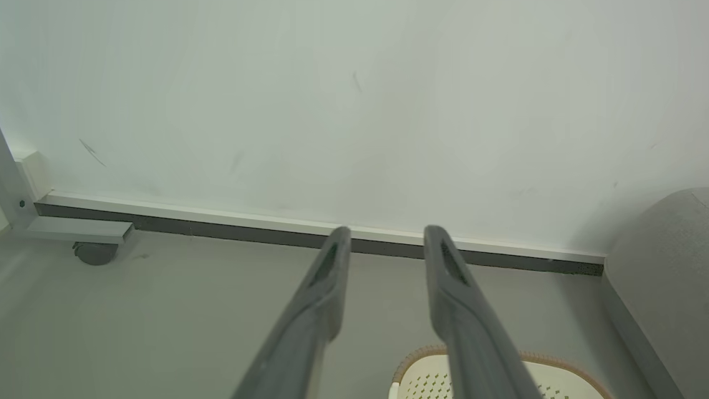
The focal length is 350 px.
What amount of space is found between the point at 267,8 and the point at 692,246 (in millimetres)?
726

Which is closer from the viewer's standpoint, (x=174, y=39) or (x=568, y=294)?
(x=174, y=39)

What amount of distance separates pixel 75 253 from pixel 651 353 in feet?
3.220

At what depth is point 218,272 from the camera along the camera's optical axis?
0.658 m

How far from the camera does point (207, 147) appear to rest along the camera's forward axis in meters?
0.623

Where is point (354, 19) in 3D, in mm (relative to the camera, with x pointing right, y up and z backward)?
(0, 262, -511)

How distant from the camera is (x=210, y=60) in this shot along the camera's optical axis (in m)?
0.545

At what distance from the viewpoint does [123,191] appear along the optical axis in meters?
0.672

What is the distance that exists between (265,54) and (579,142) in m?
0.561

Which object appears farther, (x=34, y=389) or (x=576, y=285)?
(x=576, y=285)

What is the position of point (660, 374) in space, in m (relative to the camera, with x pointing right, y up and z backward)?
(0.487, -0.280, -0.503)

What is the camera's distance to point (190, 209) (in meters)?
0.692

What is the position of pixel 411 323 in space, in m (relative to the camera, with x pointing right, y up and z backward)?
(0.101, -0.222, -0.620)

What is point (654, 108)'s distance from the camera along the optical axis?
1.867 feet

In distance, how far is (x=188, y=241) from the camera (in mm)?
713

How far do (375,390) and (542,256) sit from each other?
0.481 metres

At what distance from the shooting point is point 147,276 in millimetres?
631

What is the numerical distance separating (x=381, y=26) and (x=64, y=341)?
653 millimetres

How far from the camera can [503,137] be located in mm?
606

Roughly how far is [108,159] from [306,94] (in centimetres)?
37.5

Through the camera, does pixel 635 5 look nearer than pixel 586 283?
Yes
